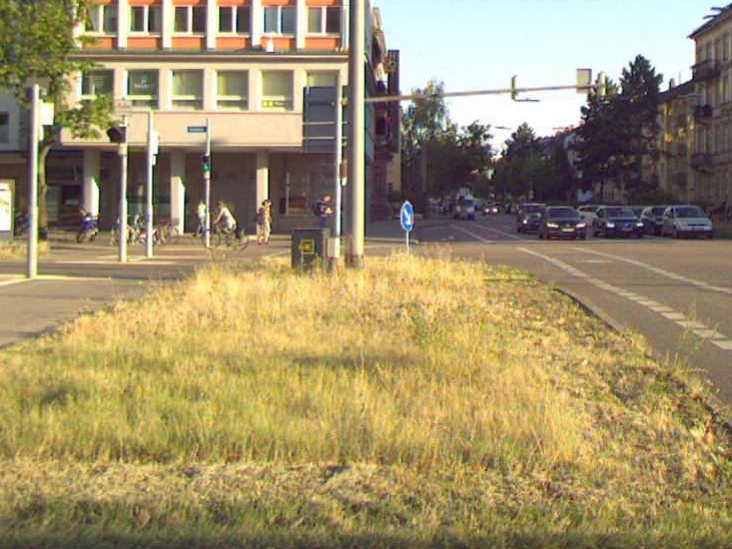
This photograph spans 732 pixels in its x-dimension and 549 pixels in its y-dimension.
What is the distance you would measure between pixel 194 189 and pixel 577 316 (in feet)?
142

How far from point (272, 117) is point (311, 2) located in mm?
5521

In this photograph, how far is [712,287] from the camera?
13.8 m

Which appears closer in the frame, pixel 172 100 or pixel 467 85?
pixel 467 85

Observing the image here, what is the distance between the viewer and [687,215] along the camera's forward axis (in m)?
43.2

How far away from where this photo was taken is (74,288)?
13.4 m

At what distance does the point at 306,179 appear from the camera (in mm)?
51859

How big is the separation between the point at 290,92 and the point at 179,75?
5.29 metres

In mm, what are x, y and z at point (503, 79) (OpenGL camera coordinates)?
(5229, 7107, -36874)

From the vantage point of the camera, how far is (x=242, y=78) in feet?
148

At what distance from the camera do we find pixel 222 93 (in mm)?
45227

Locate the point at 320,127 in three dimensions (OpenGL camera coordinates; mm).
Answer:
(-1767, 5467, -37927)

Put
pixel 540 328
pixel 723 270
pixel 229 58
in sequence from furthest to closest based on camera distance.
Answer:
pixel 229 58
pixel 723 270
pixel 540 328

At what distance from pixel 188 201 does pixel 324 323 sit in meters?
43.3

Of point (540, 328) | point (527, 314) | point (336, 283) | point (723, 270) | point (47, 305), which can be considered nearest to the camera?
point (540, 328)

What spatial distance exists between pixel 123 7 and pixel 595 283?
35853mm

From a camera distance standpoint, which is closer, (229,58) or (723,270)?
(723,270)

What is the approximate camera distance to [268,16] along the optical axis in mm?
49058

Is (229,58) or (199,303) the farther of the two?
(229,58)

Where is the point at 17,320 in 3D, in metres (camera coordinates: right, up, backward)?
(-3.55, -0.43, -10.28)

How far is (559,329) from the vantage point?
936 centimetres

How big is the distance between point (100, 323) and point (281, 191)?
42.6 m

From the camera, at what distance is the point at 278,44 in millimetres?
43946
